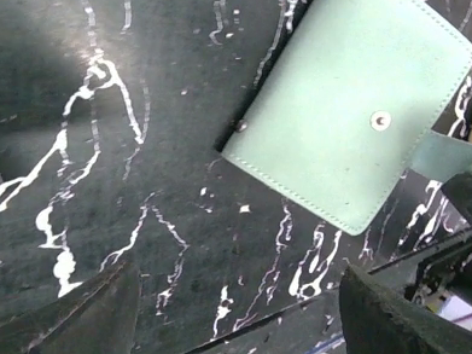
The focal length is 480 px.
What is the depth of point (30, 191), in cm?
17.0
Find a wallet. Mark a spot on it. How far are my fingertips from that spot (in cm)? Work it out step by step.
Where the fingertips would meet: at (236, 265), depth ≈ 14.9 cm
Wallet: at (343, 111), depth ≈ 20.9 cm
Ahead = object depth - fingertip depth = 20.9 - 14.9 = 6.0 cm
Right of the fingertips ≈ 4.6 cm
Down from the fingertips ≈ -6.0 cm
Distance = √(ahead² + right² + down²) = √(6.0² + 4.6² + (-6.0)²) = 9.7 cm
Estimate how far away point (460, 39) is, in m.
0.212
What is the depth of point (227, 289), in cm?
28.0
